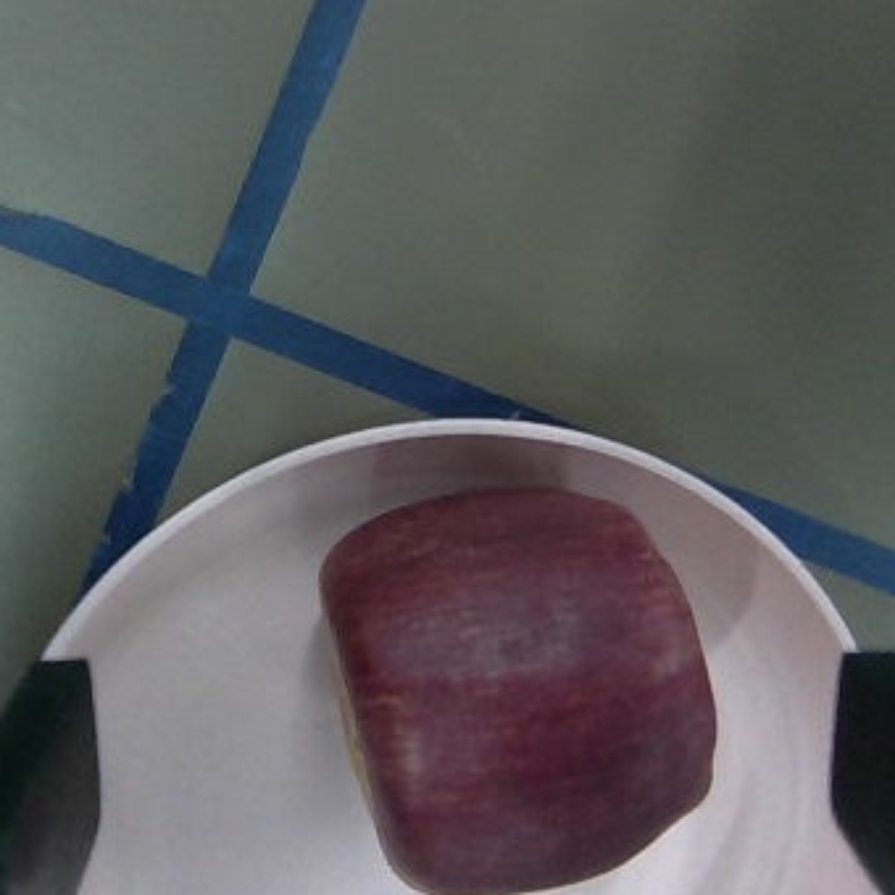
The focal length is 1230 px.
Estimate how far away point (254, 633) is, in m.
0.271
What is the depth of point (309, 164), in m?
0.259
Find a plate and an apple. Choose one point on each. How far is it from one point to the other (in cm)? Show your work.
Plate: pixel (190, 822), depth ≈ 27.9 cm
Apple: pixel (519, 685), depth ≈ 20.7 cm
Difference across the image ≈ 8.2 cm
Depth difference = 27.9 - 20.7 = 7.2 cm
Straight-line distance = sqrt(difference across the image^2 + depth difference^2) = sqrt(8.2^2 + 7.2^2) = 10.9 cm
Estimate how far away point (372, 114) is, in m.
0.259
